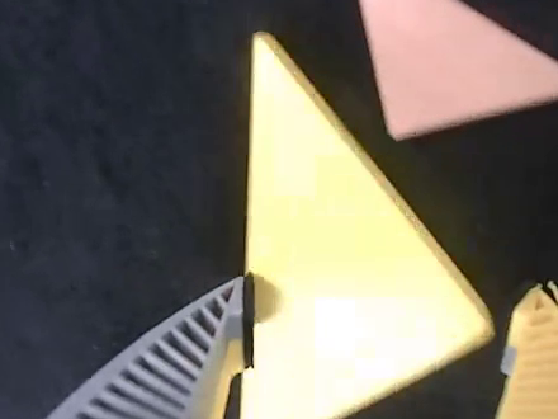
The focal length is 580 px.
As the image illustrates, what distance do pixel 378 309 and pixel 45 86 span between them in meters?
0.074

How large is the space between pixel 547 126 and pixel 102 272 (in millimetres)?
90

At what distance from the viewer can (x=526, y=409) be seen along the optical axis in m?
0.088

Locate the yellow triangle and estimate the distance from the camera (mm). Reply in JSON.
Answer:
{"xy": [332, 279], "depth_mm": 108}

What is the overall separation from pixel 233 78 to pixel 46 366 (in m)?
0.076

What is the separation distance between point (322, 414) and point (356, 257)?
0.036m

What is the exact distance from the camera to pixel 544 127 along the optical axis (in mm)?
104

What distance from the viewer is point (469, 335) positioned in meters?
0.107

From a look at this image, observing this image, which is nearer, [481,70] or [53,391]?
[481,70]

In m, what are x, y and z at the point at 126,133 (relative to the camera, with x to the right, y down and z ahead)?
(-0.029, -0.014, 0.109)

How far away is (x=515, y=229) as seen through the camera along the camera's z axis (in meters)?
0.111

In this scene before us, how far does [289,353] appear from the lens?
0.379 feet

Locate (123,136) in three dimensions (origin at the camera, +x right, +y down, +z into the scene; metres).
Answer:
(-0.029, -0.014, 0.109)

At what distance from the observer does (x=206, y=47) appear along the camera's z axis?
0.103 m

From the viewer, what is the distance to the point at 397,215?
0.102m

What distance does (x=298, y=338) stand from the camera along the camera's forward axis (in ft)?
0.374
